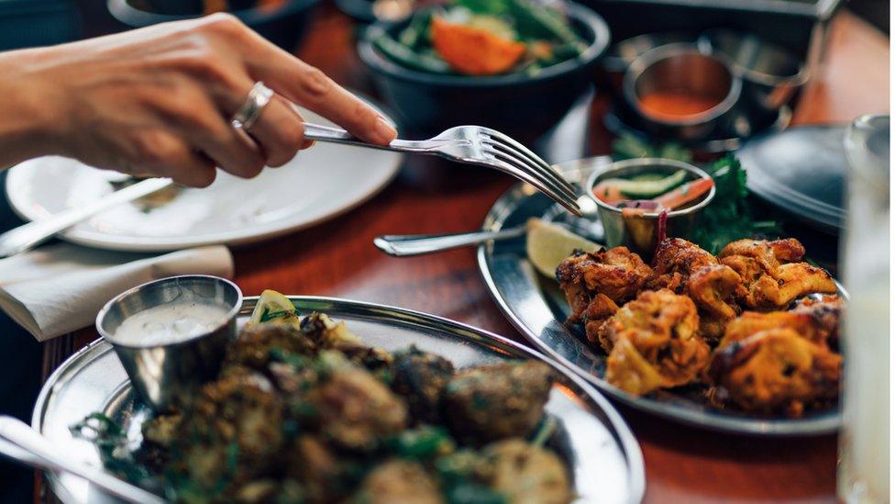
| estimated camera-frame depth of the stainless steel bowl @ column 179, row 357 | 0.50 m |
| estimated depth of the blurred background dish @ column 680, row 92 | 0.80 m |
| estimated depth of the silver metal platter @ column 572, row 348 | 0.55 m |
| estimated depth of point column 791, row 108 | 0.78 m |
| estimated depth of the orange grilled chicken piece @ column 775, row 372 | 0.49 m |
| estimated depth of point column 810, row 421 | 0.49 m |
